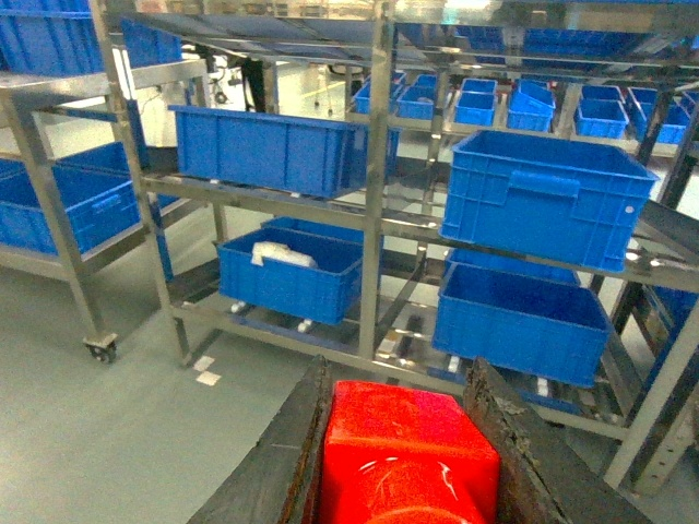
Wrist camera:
<question>Please report the distance between the lens and the surface at (654, 427).</question>
<answer>42.0 inches.</answer>
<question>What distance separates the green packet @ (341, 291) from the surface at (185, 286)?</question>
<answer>No green packet visible.</answer>
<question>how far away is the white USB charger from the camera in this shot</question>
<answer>White USB charger not visible.</answer>
<question>Distance from the shelf @ (377, 197) to the surface at (469, 269)?</question>
<answer>23.5 inches.</answer>
<question>Tell me the distance between the camera and the red block.</question>
<answer>3.0 inches.</answer>
